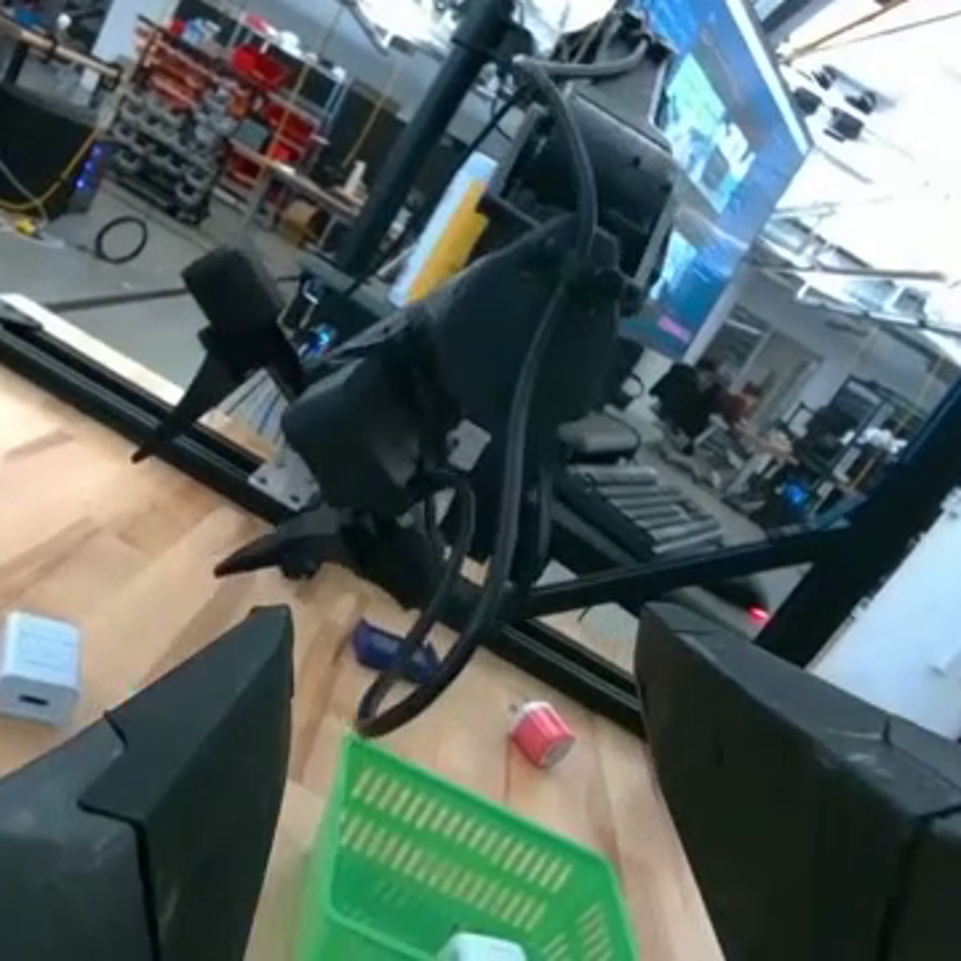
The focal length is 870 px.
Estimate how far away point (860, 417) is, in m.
4.633
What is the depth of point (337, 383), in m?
0.353
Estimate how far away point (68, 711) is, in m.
0.397
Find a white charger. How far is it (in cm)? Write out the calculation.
Location: (38, 650)
Edges: (30, 718), (44, 618)
Size in pixels = sqrt((44 - 30)**2 + (718 - 618)**2) = 101 px
Real size ~ 4.8 cm
Distance = focal length * real size / size in pixels = 870 * 4.8 / 101 = 41.3 cm
